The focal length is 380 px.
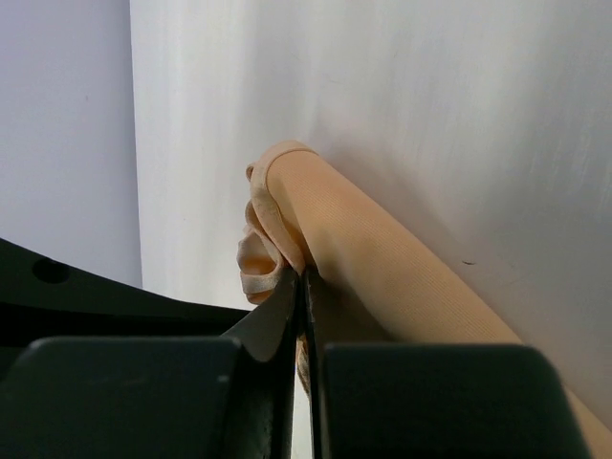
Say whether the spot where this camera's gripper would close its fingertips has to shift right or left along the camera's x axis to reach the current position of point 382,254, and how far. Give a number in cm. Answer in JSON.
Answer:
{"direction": "right", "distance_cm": 2.3}

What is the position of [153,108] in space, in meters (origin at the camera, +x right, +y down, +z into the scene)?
(-0.161, -0.126, 0.390)

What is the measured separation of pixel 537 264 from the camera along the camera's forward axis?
0.084 metres

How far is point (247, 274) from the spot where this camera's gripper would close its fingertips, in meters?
0.021

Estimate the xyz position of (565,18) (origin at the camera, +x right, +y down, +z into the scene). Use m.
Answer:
(0.052, -0.042, 0.074)

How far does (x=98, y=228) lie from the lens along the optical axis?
1.754 feet

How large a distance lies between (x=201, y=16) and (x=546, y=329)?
261mm

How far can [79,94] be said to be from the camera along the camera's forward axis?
18.72 inches

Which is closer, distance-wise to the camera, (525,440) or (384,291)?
(525,440)

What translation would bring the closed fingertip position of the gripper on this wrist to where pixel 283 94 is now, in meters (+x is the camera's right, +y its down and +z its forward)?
(-0.008, -0.078, 0.018)

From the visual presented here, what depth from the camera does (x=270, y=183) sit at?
0.427 feet

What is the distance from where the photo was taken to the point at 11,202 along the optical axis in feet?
1.547

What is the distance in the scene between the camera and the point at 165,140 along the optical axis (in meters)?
0.358

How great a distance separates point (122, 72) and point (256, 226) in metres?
0.466

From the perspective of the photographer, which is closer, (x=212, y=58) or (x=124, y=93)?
(x=212, y=58)

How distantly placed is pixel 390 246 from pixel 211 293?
21.0 centimetres

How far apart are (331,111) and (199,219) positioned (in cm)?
18.1

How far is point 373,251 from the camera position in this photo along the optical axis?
0.103m

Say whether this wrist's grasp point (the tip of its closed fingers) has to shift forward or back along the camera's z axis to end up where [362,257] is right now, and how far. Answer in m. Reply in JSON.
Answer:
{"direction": "back", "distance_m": 0.045}

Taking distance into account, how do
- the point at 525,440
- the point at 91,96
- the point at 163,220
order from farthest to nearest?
the point at 91,96 > the point at 163,220 > the point at 525,440

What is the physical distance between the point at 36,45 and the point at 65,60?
0.030 meters

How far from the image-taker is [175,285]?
1.264 feet

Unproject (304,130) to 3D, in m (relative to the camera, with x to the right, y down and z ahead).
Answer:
(-0.001, -0.041, 0.157)

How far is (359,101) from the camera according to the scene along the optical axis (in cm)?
12.7

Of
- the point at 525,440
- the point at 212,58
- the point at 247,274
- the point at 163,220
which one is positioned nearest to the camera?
the point at 525,440

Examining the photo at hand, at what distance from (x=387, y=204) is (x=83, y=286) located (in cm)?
9.8

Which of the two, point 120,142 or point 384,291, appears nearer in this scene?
point 384,291
